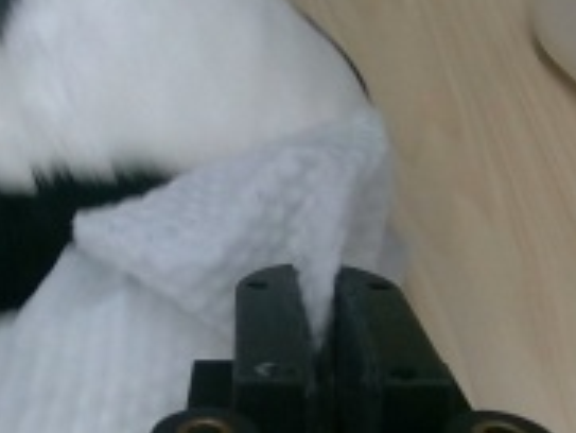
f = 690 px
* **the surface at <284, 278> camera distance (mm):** 107
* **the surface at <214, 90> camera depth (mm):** 144
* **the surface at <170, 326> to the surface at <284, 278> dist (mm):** 21
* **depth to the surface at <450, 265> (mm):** 254
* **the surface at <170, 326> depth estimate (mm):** 112
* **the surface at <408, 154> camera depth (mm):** 280
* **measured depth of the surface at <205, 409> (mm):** 72
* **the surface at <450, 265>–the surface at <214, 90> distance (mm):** 140
